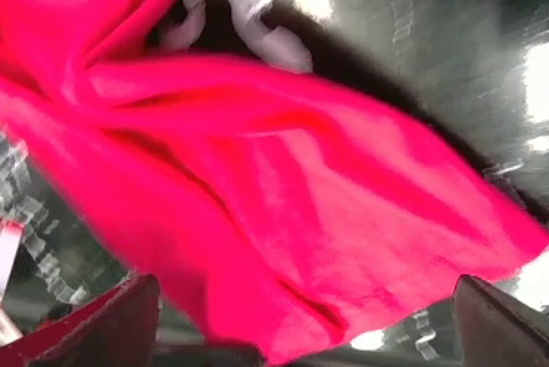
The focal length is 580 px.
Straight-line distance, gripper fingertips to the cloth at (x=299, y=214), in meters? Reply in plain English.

Looks like 0.114 m.

